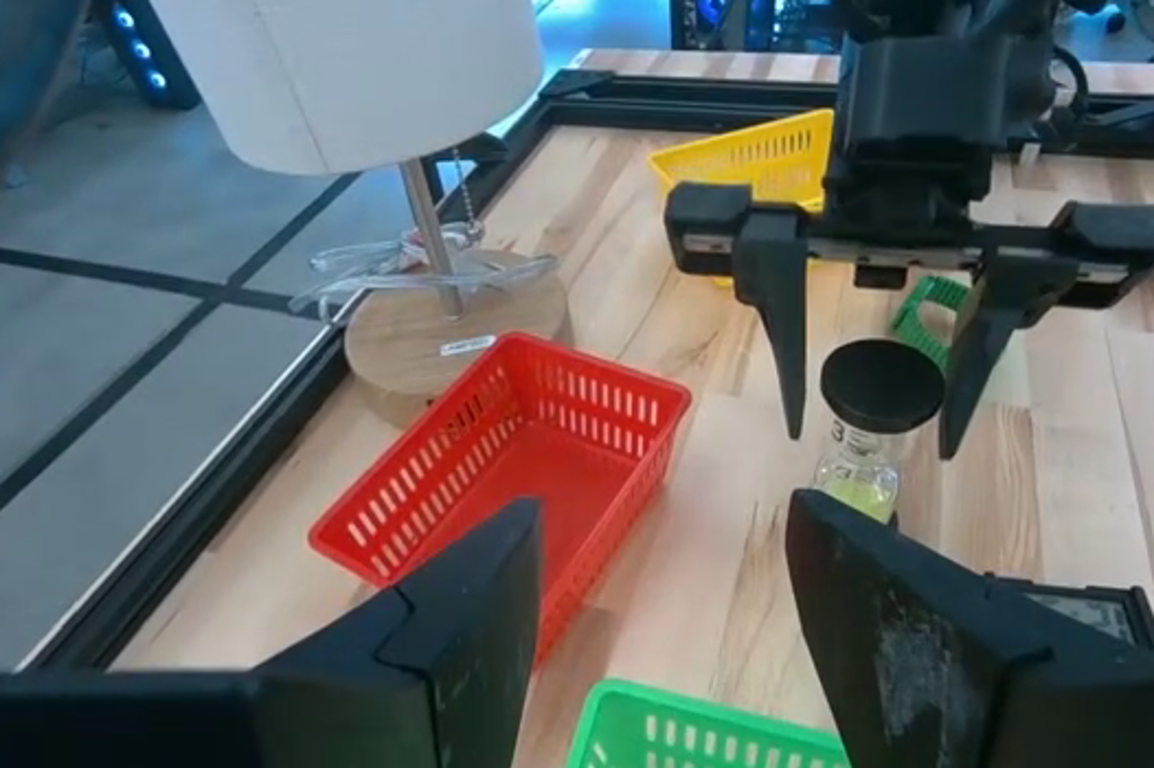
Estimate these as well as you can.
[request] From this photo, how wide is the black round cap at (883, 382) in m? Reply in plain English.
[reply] 0.045 metres, roughly.
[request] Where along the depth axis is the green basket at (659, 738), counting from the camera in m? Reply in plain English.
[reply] I'd estimate 0.245 metres.
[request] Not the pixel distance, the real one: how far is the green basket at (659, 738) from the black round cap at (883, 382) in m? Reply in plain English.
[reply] Estimated: 0.154 metres.
